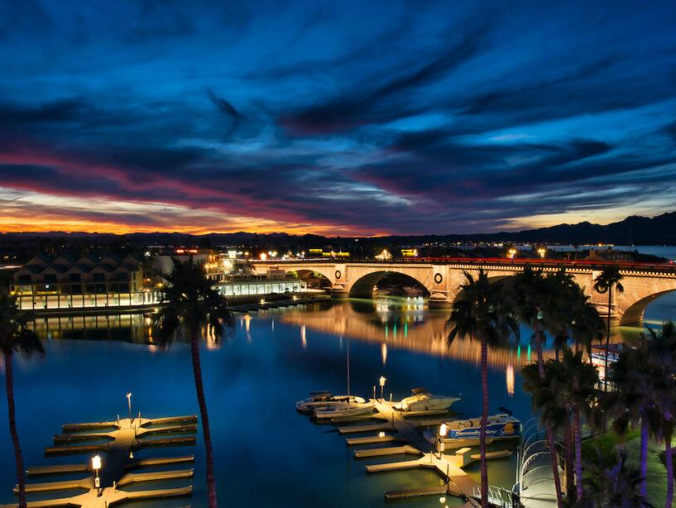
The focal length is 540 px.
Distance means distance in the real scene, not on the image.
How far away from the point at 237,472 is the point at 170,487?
16.9ft

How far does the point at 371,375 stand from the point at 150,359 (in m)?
29.9

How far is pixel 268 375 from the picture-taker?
64075mm

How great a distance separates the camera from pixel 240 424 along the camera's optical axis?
4651 cm

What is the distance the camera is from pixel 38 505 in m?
29.3

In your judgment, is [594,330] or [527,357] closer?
[594,330]

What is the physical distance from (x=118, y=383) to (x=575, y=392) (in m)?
51.6

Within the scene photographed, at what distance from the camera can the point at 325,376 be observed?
62452mm

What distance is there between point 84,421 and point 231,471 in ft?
54.4

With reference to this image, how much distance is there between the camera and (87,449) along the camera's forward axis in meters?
38.2

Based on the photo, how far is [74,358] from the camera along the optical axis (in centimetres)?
7165

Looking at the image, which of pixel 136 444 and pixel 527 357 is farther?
pixel 527 357

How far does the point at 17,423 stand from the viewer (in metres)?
46.1

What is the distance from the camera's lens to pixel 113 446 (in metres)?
38.0

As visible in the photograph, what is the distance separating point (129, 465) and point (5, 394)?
28.4 meters

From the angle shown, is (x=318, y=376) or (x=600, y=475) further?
(x=318, y=376)

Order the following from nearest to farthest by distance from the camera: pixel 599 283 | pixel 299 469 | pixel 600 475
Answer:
pixel 600 475
pixel 299 469
pixel 599 283

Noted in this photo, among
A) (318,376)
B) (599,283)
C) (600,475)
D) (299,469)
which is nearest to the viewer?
(600,475)

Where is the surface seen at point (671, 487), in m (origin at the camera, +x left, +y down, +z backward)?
(-11.75, 8.23, -18.75)

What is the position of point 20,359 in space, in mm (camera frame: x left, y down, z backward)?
(42923, 14238, -73131)

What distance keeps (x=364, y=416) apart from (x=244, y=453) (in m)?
10.5

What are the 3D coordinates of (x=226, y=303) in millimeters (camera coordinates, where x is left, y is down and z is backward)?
(5335, 2373, -25884)

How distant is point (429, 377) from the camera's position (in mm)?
61325
